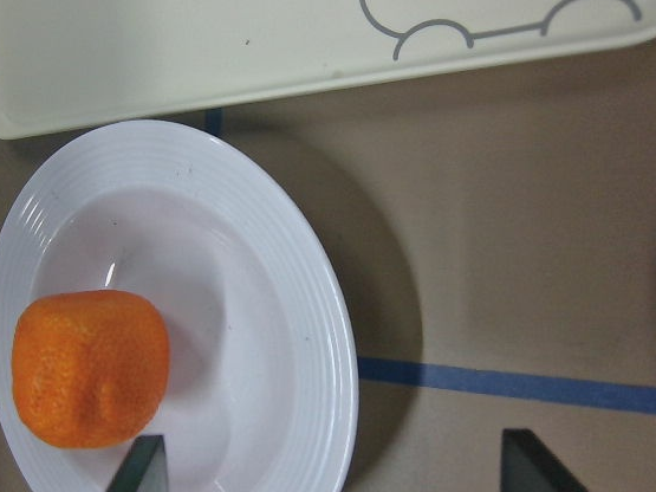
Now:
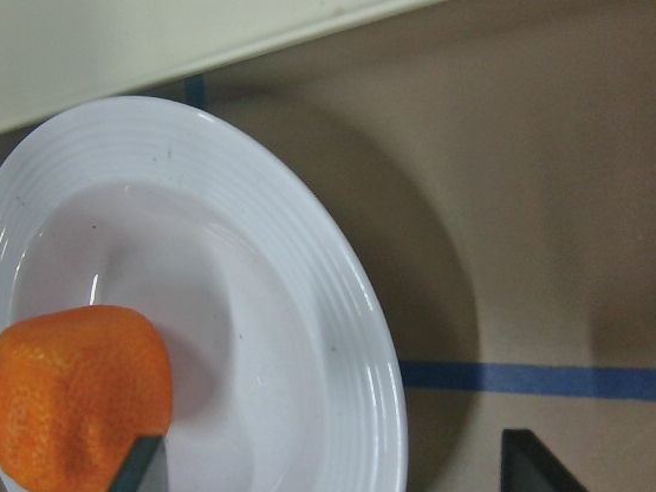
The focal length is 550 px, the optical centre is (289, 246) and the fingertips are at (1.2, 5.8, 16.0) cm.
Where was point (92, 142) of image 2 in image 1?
[124, 155]
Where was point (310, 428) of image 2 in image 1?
[280, 405]
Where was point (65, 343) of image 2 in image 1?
[90, 315]
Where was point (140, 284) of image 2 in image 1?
[148, 276]
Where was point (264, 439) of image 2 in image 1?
[240, 415]
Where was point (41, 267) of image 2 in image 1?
[65, 254]
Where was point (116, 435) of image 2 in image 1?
[123, 395]
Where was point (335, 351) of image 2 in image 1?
[308, 341]
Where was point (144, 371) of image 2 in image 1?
[150, 347]
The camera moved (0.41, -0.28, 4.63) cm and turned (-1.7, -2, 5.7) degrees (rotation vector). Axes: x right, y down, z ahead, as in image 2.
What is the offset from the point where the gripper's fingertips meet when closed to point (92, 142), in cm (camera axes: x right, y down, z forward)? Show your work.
Same point in image 1: (124, 155)
Lens distortion: small
Corrected for the turn = (124, 155) rotated by (1.7, 2, -5.7) degrees = (135, 155)
Shift in x = 135 - 92 = 43 px
Pixels from centre = 135 - 289 = -154 px
Depth = (focal length × move right - pixels from centre × move ahead) / shift = (550 × 0.41 - (-154) × 4.63) / 43 = (225.5 - (-713.02)) / 43 = 938.52 / 43 = 21.8 cm
Right of the camera = (x - centre x) × depth / focal length = (92 - 289) × 21.8 / 550 = -7.8 cm
Down from the camera = (y - centre y) × depth / focal length = (142 - 246) × 21.8 / 550 = -4.1 cm
Offset = (right, down, depth) - fingertips = (-7.8, -4.1, 21.8) - (1.2, 5.8, 16.0) = (-9.0, -9.9, 5.8) cm
Between the fingers? no
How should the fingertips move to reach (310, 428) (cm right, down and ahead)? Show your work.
Same point in image 1: (280, 405)
Lens distortion: small
Corrected for the turn = (280, 405) rotated by (1.7, 2, -5.7) degrees = (314, 387)
Shift in y = 387 - 428 = -41 px
Pixels from centre = 387 - 246 = 141 px
Depth = (focal length × move down - pixels from centre × move ahead) / shift = (550 × (-0.28) - 141 × 4.63) / (-41) = (-154 - 652.83) / (-41) = -806.83 / (-41) = 19.7 cm
Right of the camera = (x - centre x) × depth / focal length = (310 - 289) × 19.7 / 550 = 0.8 cm
Down from the camera = (y - centre y) × depth / focal length = (428 - 246) × 19.7 / 550 = 6.5 cm
Offset = (right, down, depth) - fingertips = (0.8, 6.5, 19.7) - (1.2, 5.8, 16.0) = (-0.4, 0.7, 3.7) cm
Between the fingers? no
